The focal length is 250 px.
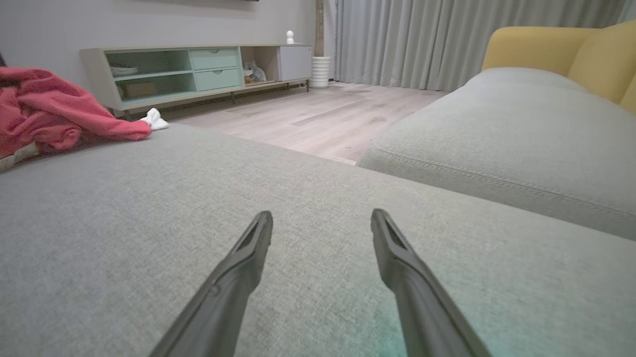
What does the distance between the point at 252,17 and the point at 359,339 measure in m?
3.020

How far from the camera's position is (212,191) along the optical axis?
19.5 centimetres

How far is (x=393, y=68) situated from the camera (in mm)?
3201

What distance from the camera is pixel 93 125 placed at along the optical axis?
0.299 metres

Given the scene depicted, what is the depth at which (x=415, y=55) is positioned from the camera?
300.2 centimetres

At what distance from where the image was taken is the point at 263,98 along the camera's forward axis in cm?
257.4

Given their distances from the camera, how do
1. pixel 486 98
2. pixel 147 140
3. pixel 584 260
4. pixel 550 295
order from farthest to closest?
pixel 486 98
pixel 147 140
pixel 584 260
pixel 550 295

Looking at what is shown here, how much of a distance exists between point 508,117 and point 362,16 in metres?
3.496

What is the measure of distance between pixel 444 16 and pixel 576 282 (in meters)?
3.537

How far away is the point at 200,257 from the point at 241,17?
9.428ft

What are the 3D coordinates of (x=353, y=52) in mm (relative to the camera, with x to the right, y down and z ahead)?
(491, -2044, 3404)

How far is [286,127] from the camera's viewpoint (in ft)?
5.503

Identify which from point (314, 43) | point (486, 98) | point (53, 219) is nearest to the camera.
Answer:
point (53, 219)

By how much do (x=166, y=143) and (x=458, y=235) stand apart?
1.114 feet

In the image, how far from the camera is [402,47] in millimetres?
3042

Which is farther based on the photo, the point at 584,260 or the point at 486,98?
the point at 486,98

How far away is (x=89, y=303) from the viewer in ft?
0.349

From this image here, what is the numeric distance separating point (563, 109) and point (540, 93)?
0.837 feet

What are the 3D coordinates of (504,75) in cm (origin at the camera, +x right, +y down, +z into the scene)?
(102.4, -68.0, 131.5)

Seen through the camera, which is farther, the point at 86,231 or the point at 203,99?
the point at 203,99

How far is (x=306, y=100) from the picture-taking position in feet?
7.962

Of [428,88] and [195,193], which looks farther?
[428,88]

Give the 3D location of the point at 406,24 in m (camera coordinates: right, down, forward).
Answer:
(1.067, -2.109, 2.908)
